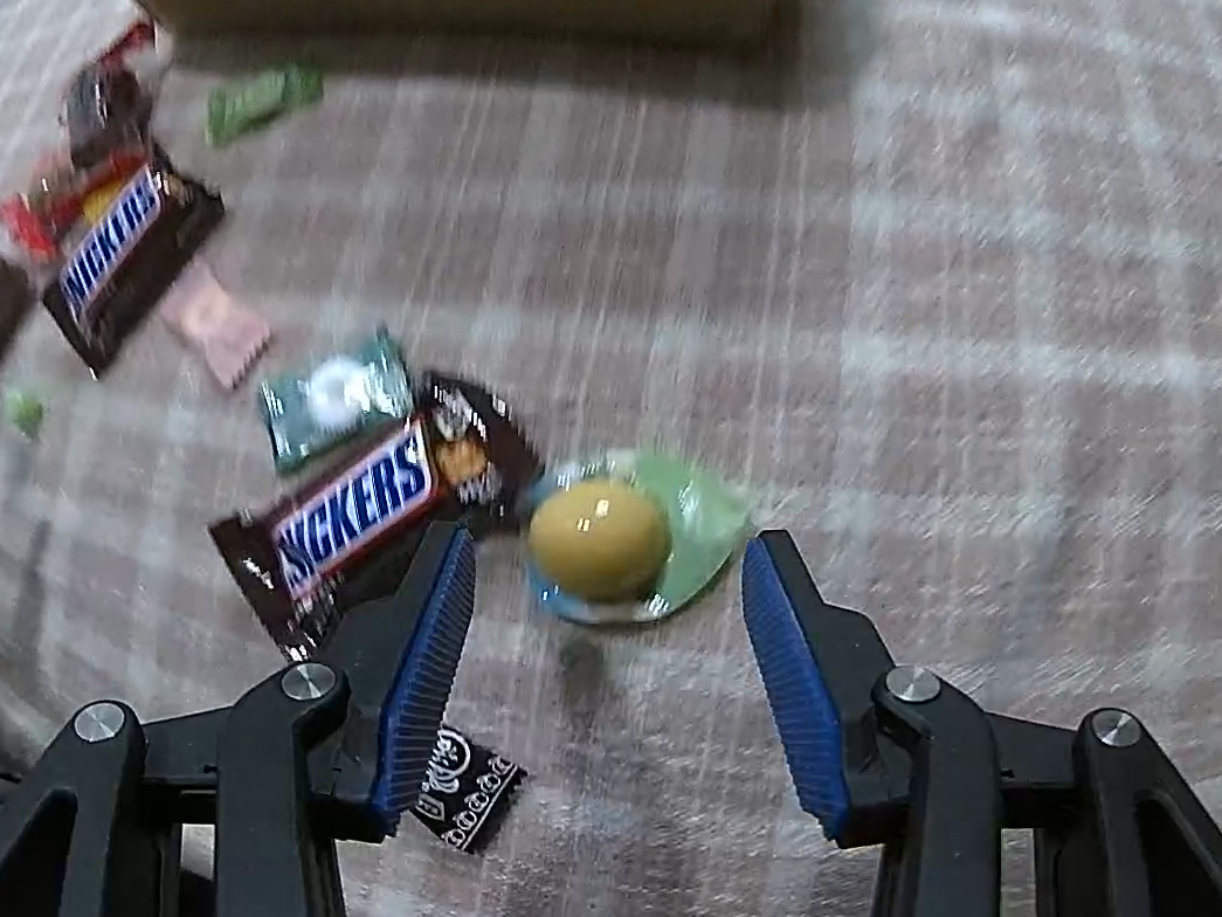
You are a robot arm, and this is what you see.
Q1. How far from the camera would you say the yellow candy at (600, 539) is?
A1. It's roughly 5.9 inches from the lens.

Q2. Hey, how wide's the yellow candy at (600, 539)?
A2. About 1.2 inches across.

Q3. I'd like to know the distance between the yellow candy at (600, 539) and the counter at (1007, 229).
A3. I'd say 5.3 inches.

